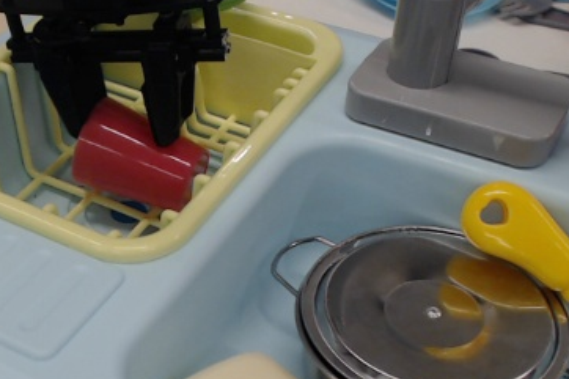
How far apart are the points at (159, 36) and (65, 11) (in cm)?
4.1
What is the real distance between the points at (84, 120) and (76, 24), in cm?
4.2
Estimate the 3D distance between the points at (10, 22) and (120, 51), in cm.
5.2
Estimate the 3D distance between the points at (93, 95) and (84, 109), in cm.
1.2
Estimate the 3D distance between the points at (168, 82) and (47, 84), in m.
0.057
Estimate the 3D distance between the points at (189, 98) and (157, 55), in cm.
4.2
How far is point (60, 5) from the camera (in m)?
0.400
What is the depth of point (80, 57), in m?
0.417
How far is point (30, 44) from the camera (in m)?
0.412
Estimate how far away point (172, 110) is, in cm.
40.9
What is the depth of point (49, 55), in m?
0.410
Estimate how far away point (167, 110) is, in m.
0.410
